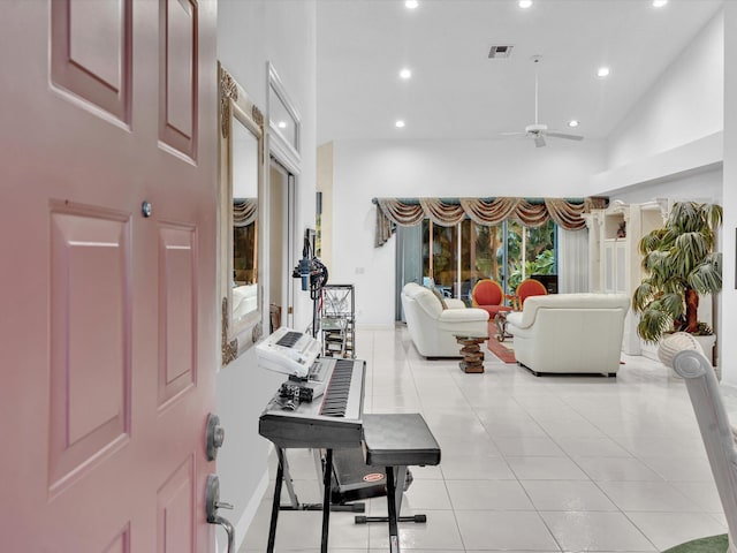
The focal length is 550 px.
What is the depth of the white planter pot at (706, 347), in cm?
633.6
